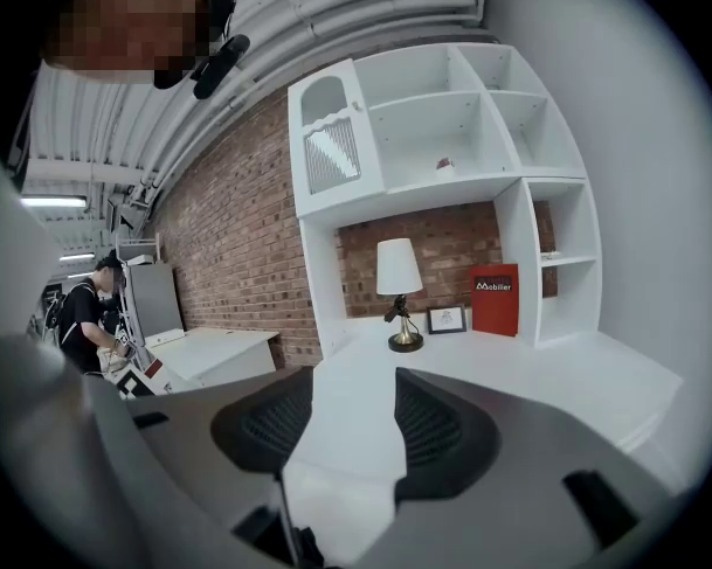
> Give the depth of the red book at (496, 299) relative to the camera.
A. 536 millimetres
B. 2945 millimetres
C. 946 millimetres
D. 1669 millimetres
A
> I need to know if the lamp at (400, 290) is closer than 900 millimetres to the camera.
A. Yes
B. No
A
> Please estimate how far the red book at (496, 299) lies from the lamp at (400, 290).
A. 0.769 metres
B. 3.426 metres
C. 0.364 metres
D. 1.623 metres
C
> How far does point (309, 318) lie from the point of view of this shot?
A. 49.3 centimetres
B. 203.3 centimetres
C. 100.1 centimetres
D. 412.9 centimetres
C
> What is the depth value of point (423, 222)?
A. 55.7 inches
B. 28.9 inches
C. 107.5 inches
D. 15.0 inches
B
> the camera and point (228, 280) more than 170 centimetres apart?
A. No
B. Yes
A
